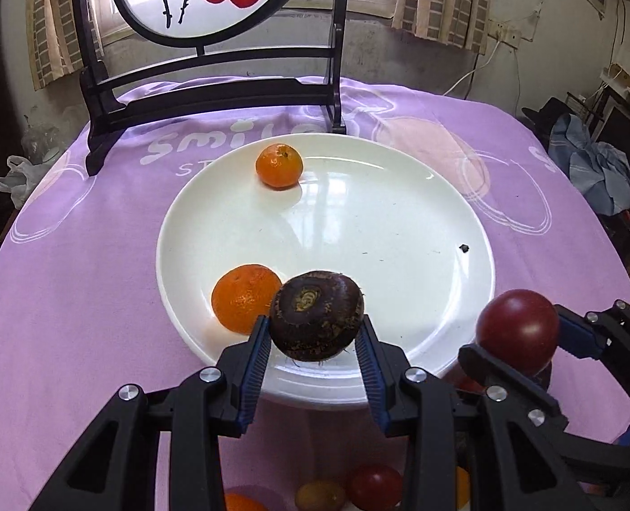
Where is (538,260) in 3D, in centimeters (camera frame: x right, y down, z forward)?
(23.9, 0.5, 22.4)

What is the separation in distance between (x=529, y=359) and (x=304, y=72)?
1.01 meters

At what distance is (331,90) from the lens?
0.30m

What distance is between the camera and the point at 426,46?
2.341ft

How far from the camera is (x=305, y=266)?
0.674 feet

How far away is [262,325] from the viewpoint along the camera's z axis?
10.8 cm

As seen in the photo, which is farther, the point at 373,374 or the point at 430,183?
the point at 430,183

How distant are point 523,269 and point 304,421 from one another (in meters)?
0.24

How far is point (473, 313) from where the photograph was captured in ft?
0.53

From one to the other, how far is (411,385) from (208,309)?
0.14 metres

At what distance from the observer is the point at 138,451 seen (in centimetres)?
4.6

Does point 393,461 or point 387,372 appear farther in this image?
point 393,461

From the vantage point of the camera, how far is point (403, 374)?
7.7 centimetres

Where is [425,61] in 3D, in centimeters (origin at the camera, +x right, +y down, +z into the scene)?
(40.7, -70.8, 76.8)

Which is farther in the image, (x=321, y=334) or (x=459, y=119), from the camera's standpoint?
(x=459, y=119)

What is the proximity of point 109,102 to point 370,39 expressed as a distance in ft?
2.73

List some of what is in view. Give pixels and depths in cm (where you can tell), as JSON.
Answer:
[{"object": "purple tablecloth", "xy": [68, 274]}, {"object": "dark brown wrinkled fruit", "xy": [315, 314], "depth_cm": 10.3}, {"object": "white plate", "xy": [405, 237], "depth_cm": 22.6}]

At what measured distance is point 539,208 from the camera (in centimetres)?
26.8
